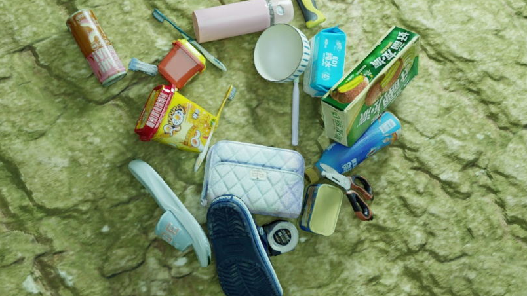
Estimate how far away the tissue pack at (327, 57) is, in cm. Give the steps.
Opposite edges: (332, 26), (320, 97)
Real span parallel to the image plane ≈ 14.3 cm
Span in pixels = √((332 − 320)² + (97 − 26)²) = 72 px
Focal length ≈ 600 px
Distance from the camera = focal length × real span / span in pixels = 600 × 14.3 / 72 = 119.2 cm
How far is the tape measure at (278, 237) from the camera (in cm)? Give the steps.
Opposite edges: (262, 241), (297, 229)
Real span parallel to the image plane ≈ 7.3 cm
Span in pixels = √((297 − 262)² + (241 − 229)²) = 37 px
Distance from the camera = focal length × real span / span in pixels = 600 × 7.3 / 37 = 118.4 cm
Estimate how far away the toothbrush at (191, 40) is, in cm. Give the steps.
Opposite edges: (153, 11), (226, 70)
Real span parallel to the image plane ≈ 18.9 cm
Span in pixels = √((226 − 153)² + (70 − 11)²) = 94 px
Distance from the camera = focal length × real span / span in pixels = 600 × 18.9 / 94 = 120.6 cm
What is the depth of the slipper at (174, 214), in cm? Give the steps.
Opposite edges: (128, 165), (208, 264)
Real span parallel to the image plane ≈ 24.0 cm
Span in pixels = √((208 − 128)² + (264 − 165)²) = 127 px
Distance from the camera = focal length × real span / span in pixels = 600 × 24.0 / 127 = 113.4 cm
